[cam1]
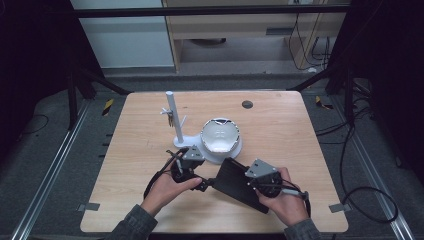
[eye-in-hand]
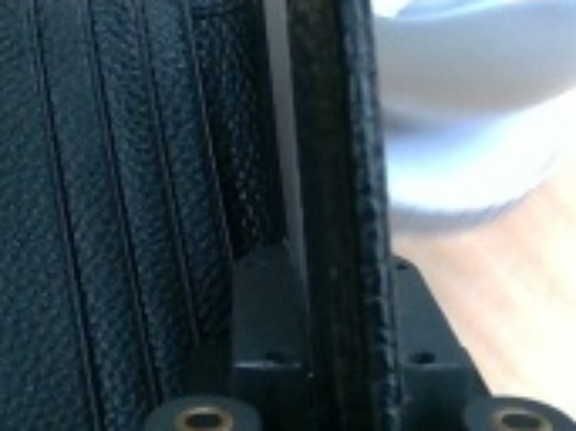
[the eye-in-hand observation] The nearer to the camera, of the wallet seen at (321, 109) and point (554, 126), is the wallet seen at (321, 109).
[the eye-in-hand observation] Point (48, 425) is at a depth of 10.7 cm.
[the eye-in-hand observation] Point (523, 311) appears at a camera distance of 23.3 cm.
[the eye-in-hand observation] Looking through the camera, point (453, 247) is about 23.6 cm away.
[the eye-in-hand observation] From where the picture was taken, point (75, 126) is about 13.2 cm away.
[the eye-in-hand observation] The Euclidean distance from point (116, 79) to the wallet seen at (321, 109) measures 7.5 cm.
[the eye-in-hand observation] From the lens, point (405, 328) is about 8.2 cm away.
